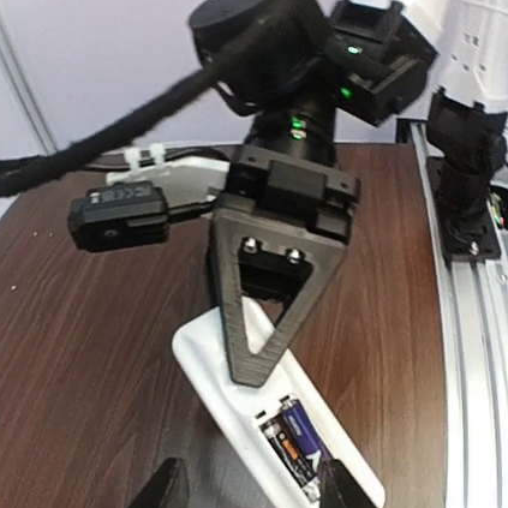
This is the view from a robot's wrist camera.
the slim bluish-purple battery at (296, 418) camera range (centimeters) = 17.4
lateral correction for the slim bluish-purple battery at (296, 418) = right
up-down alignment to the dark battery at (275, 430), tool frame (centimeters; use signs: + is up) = -5.1
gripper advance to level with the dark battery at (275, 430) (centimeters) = 6.4
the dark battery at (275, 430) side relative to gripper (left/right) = right
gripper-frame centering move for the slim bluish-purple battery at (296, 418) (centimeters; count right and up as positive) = [1.9, -4.7]
